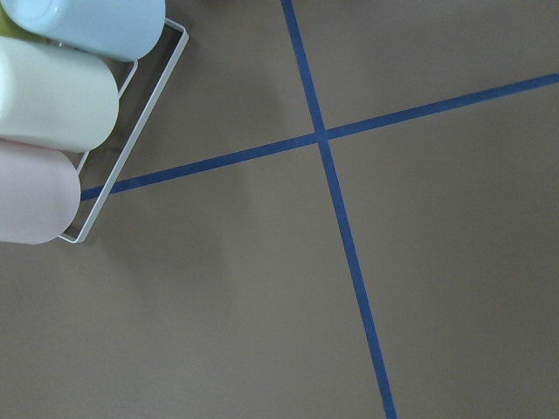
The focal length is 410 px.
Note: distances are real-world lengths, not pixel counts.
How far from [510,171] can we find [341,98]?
0.176 meters

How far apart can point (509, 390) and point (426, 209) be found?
18.9 cm

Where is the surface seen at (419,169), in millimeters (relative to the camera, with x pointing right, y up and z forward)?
(134, 40, 389)

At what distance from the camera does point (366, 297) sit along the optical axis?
0.387m

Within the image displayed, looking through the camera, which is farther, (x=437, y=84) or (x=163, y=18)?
(x=437, y=84)

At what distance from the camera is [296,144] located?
0.392 m

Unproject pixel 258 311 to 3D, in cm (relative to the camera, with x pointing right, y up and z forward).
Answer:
(-2.0, -9.5, 38.8)

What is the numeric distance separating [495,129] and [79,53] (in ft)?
1.194

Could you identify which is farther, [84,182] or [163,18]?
[84,182]

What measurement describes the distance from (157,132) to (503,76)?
33.8cm

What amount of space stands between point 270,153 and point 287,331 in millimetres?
171

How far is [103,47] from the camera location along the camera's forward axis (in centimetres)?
28.7

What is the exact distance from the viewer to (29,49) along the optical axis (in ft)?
0.816

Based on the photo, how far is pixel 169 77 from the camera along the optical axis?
0.394m

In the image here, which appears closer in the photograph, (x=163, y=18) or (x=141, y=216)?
(x=163, y=18)

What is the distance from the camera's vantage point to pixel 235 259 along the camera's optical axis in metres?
0.390

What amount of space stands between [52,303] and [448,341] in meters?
0.380

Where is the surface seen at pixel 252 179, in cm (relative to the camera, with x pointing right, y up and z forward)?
(-2.6, 3.1, 39.1)

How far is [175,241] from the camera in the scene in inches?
15.39

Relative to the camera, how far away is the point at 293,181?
391 millimetres

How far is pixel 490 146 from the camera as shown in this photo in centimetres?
38.8
